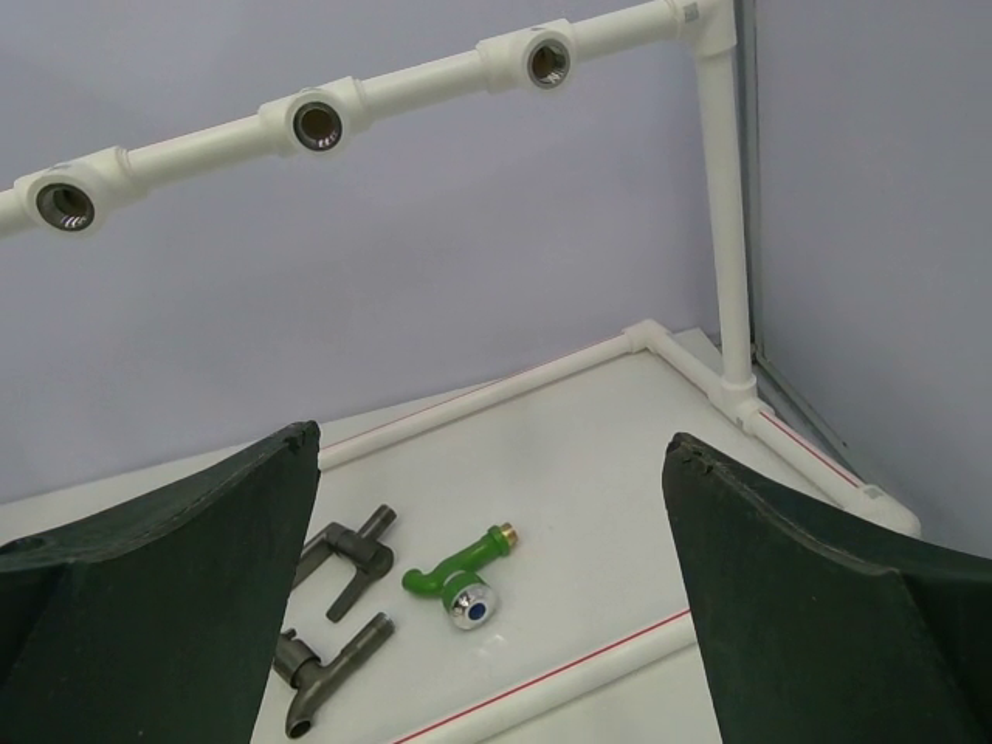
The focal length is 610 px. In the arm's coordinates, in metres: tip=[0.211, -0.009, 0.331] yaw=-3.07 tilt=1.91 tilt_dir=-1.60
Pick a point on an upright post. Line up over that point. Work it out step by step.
Upright post: at (724, 202)
Going straight down, the gripper lands: below the picture
Error right in the picture ≈ 0.168 m
Error up in the picture ≈ 0.366 m
Picture right, in the arm's axes = (cos(yaw), sin(yaw)) = (cos(-3.07), sin(-3.07)) = (-0.997, -0.072)
Picture up, in the arm's axes = (-sin(yaw), cos(yaw)) = (0.072, -0.997)
Move = error right × picture right + error up × picture up = 0.168 × (-0.997, -0.072) + 0.366 × (0.072, -0.997) = (-0.141, -0.377) m
New position = tip + move = (0.211, -0.009) + (-0.141, -0.377) = (0.070, -0.386) m
Length of the move = √((-0.141)² + (-0.377)²) = 0.403 m
Already lined up (within 0.02 m)? 0.403 ≥ 0.02, so no
